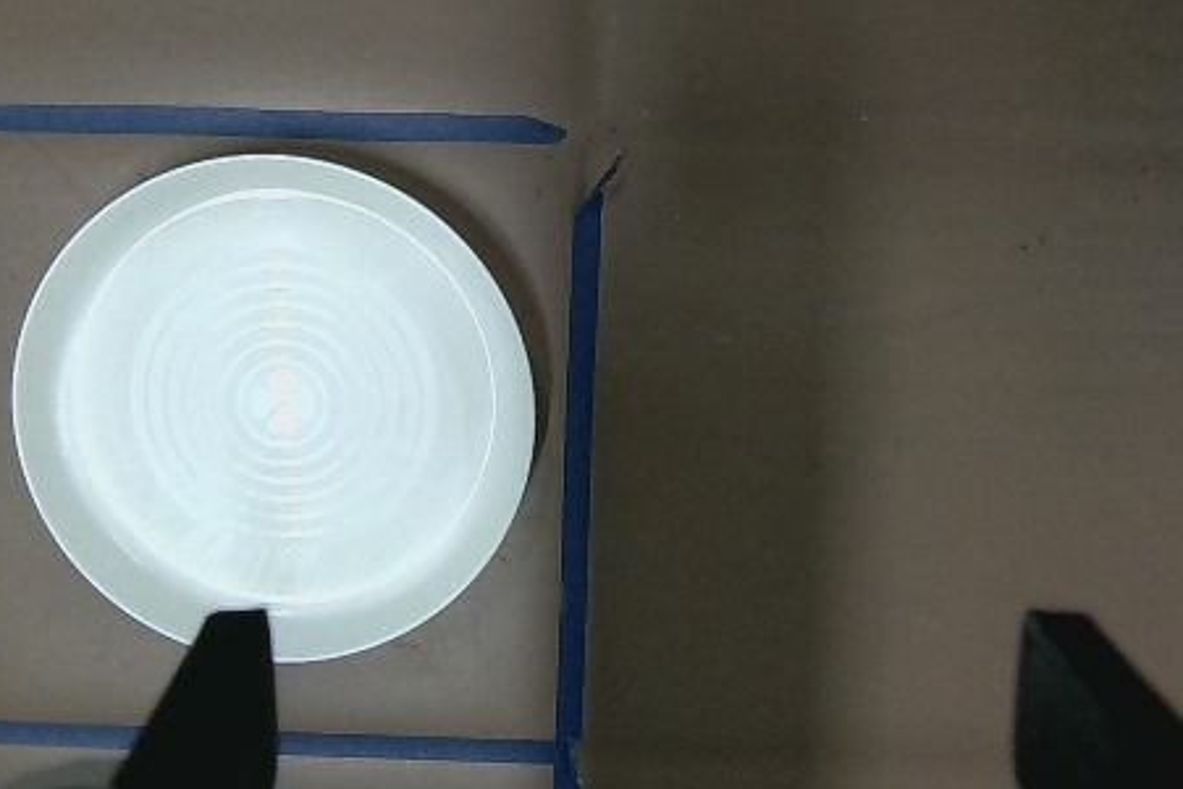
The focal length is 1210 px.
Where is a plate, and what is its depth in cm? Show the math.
Location: (276, 389)
Opposite edges: (16, 356), (531, 453)
Span in pixels = sqrt((531 - 16)^2 + (453 - 356)^2) = 524 px
True span: about 18.4 cm
Depth = focal length * true span / span in pixels = 1210 * 18.4 / 524 = 42.5 cm
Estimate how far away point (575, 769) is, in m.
0.460
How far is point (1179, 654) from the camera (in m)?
0.444
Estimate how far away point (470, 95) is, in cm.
42.0
